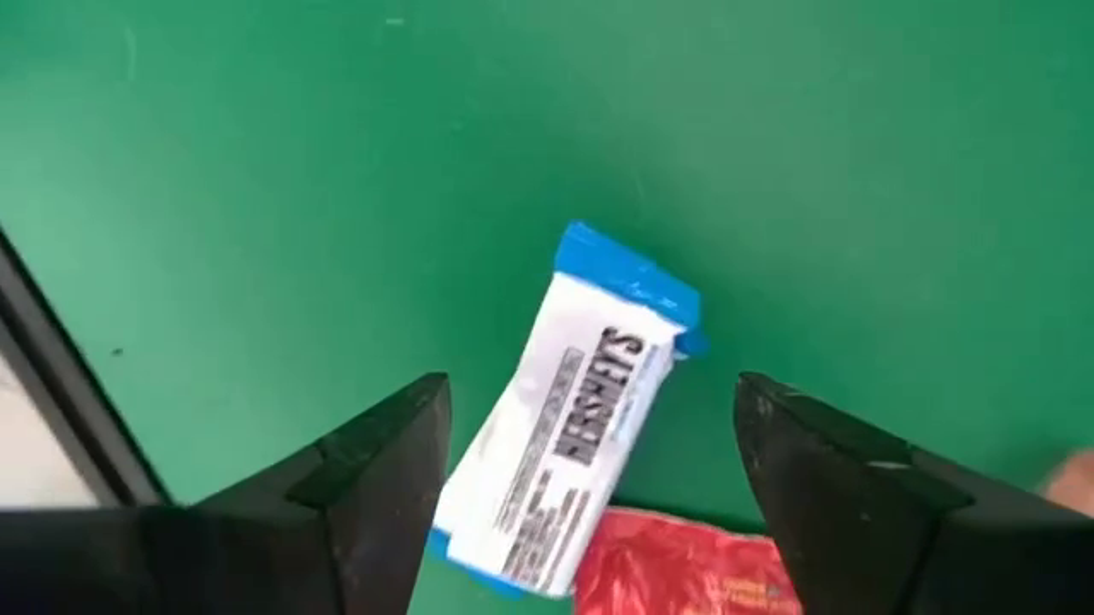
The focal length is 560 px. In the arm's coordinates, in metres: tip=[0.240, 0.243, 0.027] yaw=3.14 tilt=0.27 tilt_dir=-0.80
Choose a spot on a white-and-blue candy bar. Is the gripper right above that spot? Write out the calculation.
White-and-blue candy bar: pixel (573, 419)
Spot straight below the gripper: (603, 377)
Error right in the picture ~ -0.006 m
Error up in the picture ~ -0.010 m
Picture right, in the arm's axes = (cos(yaw), sin(yaw)) = (cos(3.14), sin(3.14)) = (-1.000, 0.002)
Picture up, in the arm's axes = (-sin(yaw), cos(yaw)) = (-0.002, -1.000)
Move = error right * picture right + error up * picture up = -0.006 * (-1.000, 0.002) + (-0.010) * (-0.002, -1.000) = (0.006, 0.010) m
New position = tip + move = (0.240, 0.243) + (0.006, 0.010) = (0.246, 0.253) m
Length of the move = sqrt(0.006**2 + 0.010**2) = 0.012 m
Lined up (within 0.02 m)? 0.012 < 0.02, so yes
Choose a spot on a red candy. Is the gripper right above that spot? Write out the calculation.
Red candy: pixel (701, 573)
Spot straight below the gripper: (603, 377)
Error right in the picture ~ 0.025 m
Error up in the picture ~ -0.054 m
Picture right, in the arm's axes = (cos(yaw), sin(yaw)) = (cos(3.14), sin(3.14)) = (-1.000, 0.002)
Picture up, in the arm's axes = (-sin(yaw), cos(yaw)) = (-0.002, -1.000)
Move = error right * picture right + error up * picture up = 0.025 * (-1.000, 0.002) + (-0.054) * (-0.002, -1.000) = (-0.025, 0.054) m
New position = tip + move = (0.240, 0.243) + (-0.025, 0.054) = (0.215, 0.297) m
Length of the move = sqrt((-0.025)**2 + 0.054**2) = 0.060 m
Lined up (within 0.02 m)? 0.060 >= 0.02, so no
